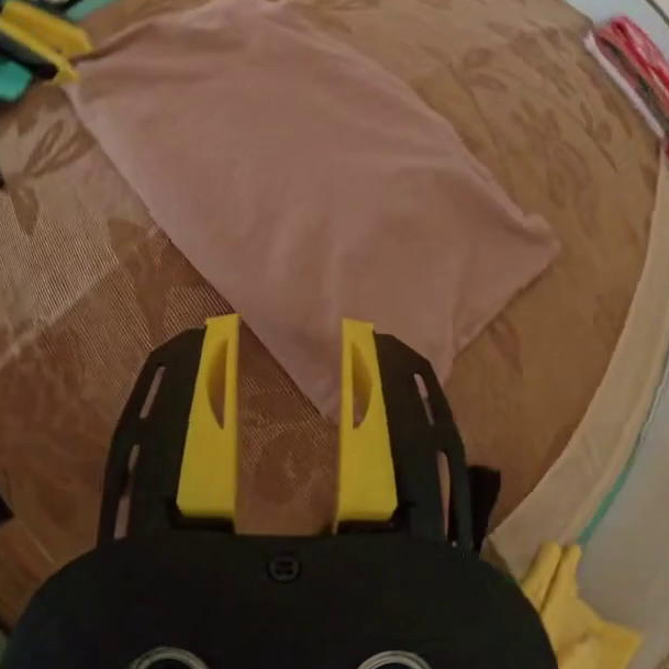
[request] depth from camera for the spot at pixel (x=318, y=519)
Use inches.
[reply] approximately 10.2 in
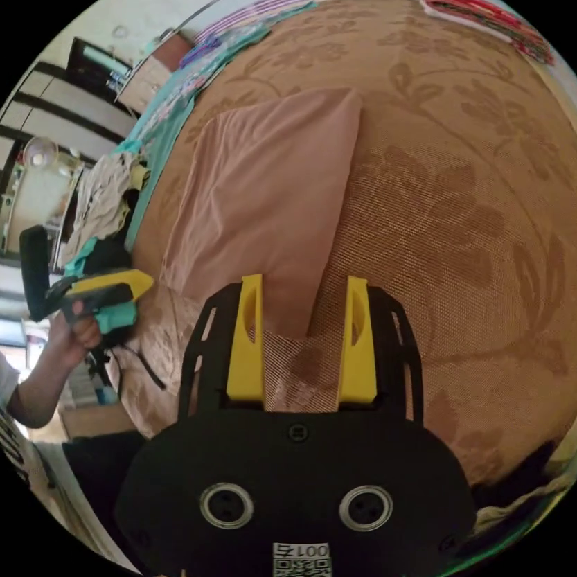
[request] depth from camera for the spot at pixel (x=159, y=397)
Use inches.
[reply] approximately 13.1 in
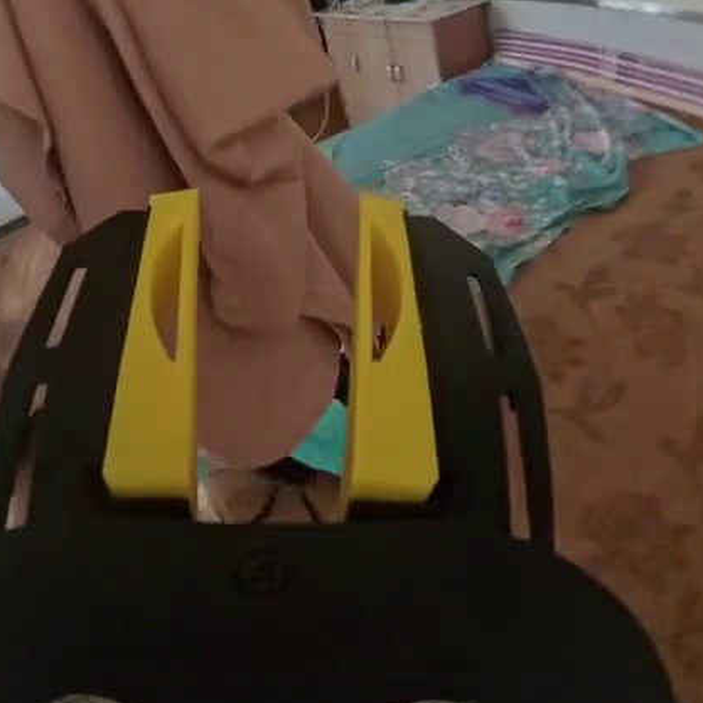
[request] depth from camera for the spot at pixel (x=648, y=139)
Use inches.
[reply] approximately 60.6 in
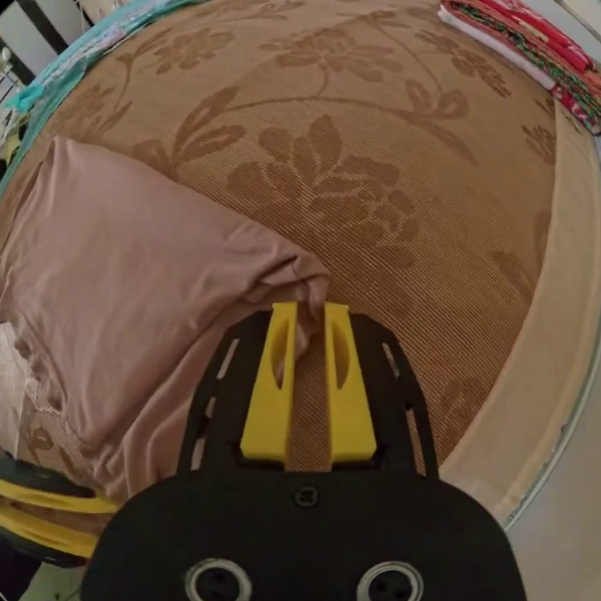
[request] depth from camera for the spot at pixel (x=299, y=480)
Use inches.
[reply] approximately 1.9 in
